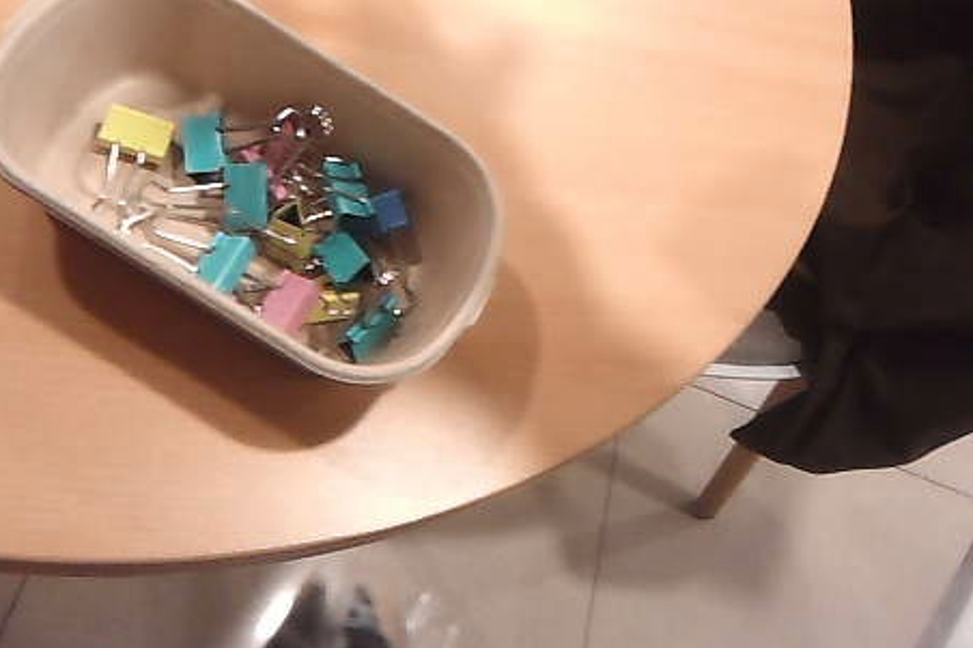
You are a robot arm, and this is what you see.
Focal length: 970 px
Along the approach axis only, how far from the fingertips to the paper box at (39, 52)? In meters, please. Leave out the unit.
0.268

The paper box, left of the hand or right of it?
left

